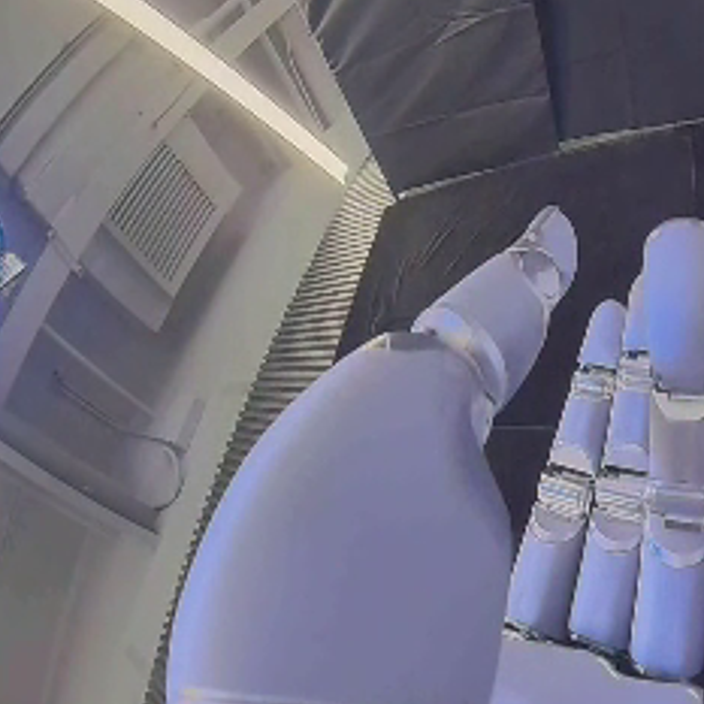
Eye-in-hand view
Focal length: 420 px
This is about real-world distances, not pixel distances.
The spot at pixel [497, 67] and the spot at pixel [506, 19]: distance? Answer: 0.120 meters
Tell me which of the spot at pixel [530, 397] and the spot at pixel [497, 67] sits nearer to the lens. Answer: The spot at pixel [530, 397]
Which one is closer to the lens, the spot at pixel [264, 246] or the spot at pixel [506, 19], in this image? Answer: The spot at pixel [506, 19]
